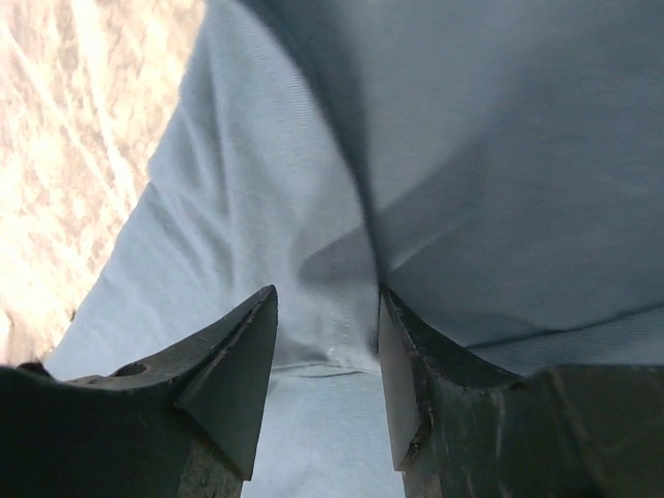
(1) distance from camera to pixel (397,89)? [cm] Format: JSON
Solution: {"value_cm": 11.4}
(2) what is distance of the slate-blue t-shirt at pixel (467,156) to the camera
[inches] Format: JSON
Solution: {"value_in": 4.4}
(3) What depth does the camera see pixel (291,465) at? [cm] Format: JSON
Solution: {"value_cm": 25.5}
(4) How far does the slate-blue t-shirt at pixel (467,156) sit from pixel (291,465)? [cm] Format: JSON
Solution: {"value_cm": 22.6}
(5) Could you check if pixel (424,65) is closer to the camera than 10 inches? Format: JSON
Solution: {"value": true}
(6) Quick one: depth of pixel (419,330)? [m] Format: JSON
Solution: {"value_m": 0.101}
